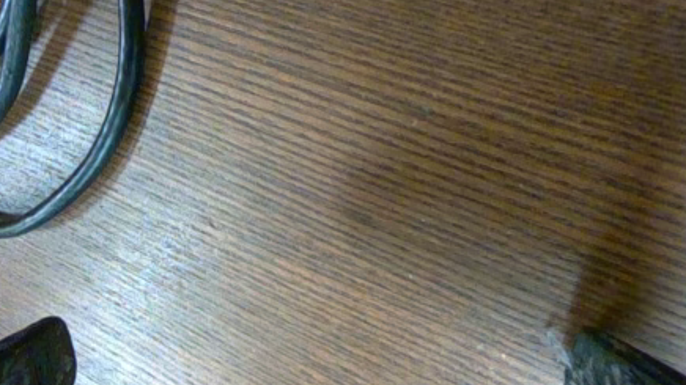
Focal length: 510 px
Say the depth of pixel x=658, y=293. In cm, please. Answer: 9.5 cm or so.
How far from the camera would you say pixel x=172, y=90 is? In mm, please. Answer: 123 mm, roughly.
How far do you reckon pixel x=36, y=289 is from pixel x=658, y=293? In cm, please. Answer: Just about 17.2 cm.
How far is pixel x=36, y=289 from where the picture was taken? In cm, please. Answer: The camera is 16.4 cm from pixel x=36, y=289.
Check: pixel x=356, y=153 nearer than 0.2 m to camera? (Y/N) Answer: Y
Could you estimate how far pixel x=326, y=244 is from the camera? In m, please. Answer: Depth: 0.118 m.
